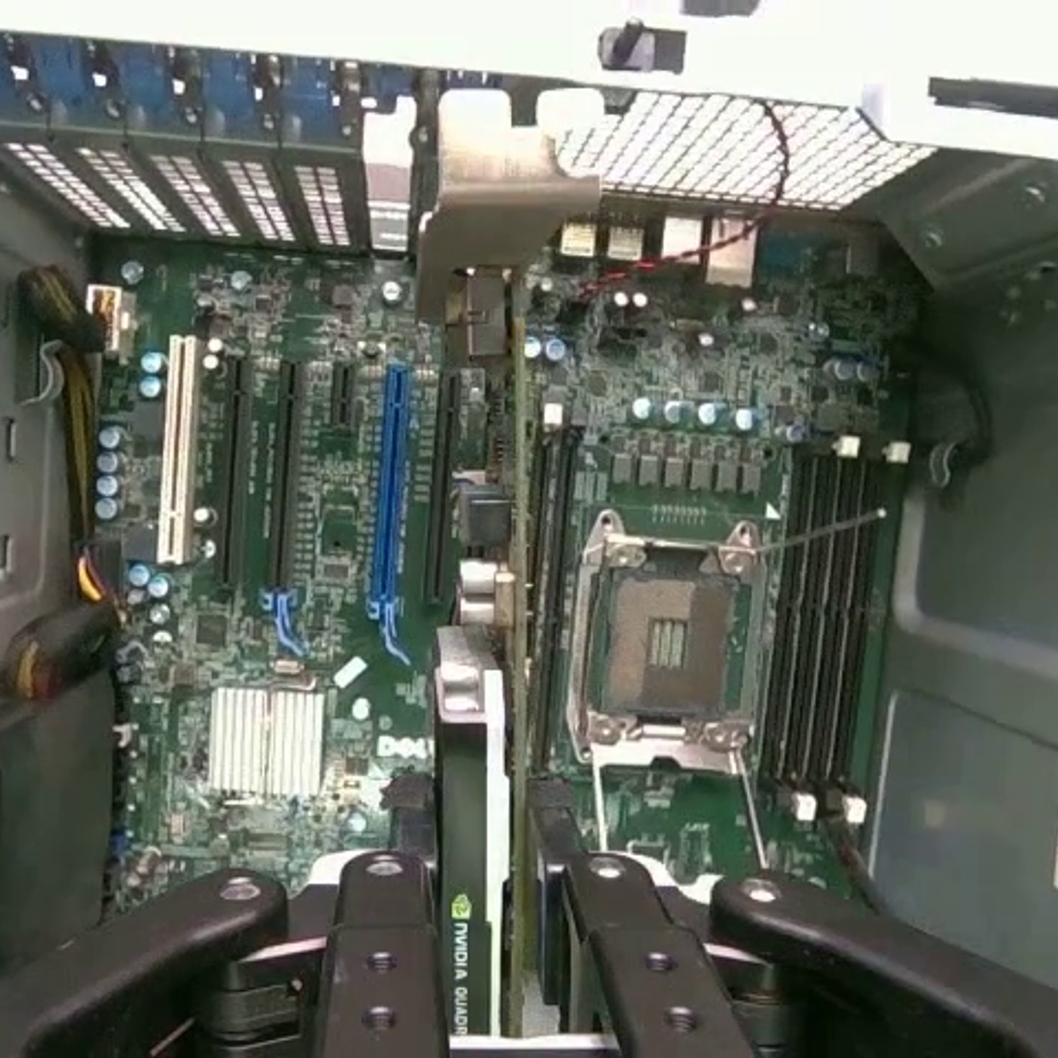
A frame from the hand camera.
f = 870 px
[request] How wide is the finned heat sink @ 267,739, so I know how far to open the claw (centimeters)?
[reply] 4.5 centimeters.
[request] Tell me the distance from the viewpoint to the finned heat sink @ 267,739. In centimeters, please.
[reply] 34.7 centimeters.
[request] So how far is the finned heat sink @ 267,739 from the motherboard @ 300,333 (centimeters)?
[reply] 16.1 centimeters.
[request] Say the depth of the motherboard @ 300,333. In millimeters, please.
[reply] 341 millimeters.
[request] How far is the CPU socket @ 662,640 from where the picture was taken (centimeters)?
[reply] 35.2 centimeters.
